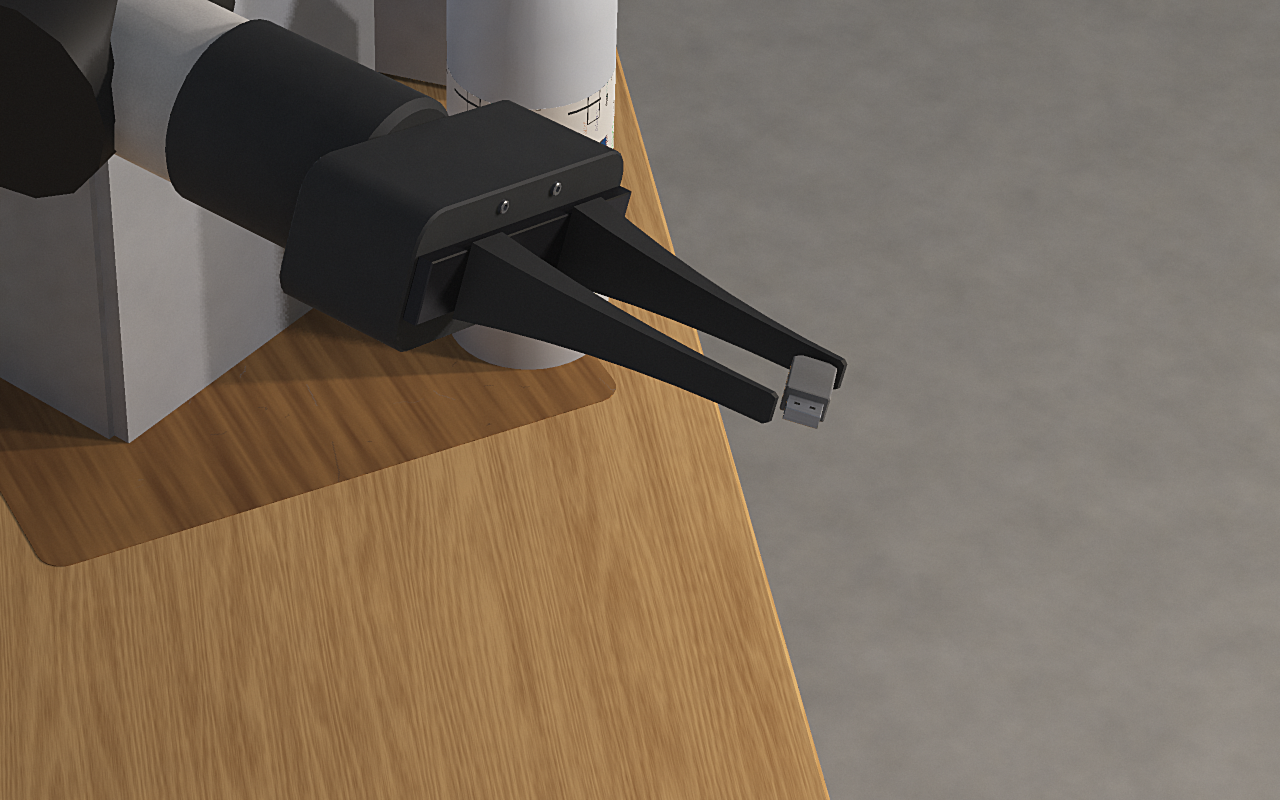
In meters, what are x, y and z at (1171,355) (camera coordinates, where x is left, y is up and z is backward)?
(-0.443, 0.037, -3.234)

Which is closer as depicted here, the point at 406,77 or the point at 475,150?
the point at 475,150

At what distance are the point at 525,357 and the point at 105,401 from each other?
0.197 metres

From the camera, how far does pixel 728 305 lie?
1326mm

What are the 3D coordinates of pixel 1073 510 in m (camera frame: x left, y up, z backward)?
(-0.344, -0.088, -3.083)

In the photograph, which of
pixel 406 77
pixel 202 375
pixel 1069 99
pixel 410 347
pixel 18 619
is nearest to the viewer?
pixel 410 347

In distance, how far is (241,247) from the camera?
177.3cm

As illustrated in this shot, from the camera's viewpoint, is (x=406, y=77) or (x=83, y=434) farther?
(x=406, y=77)

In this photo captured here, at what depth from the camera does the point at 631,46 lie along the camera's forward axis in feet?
11.651

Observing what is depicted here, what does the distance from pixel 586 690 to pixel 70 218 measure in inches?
12.07

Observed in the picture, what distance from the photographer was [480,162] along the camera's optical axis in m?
1.328

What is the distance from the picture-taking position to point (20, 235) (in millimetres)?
1727

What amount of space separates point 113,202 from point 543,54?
7.78 inches

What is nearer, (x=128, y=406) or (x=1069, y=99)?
(x=128, y=406)

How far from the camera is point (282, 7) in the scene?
171.9 centimetres

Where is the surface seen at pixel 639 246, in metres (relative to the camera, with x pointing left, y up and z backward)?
(0.000, 0.053, -1.342)

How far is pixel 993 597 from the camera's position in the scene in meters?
3.003

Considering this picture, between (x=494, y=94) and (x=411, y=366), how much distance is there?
16.0 cm

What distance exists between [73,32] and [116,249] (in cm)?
34.2

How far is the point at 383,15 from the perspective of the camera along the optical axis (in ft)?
6.440

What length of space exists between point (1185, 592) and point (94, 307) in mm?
1467

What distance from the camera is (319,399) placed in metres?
1.793

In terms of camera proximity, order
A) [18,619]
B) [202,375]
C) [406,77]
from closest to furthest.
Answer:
1. [18,619]
2. [202,375]
3. [406,77]
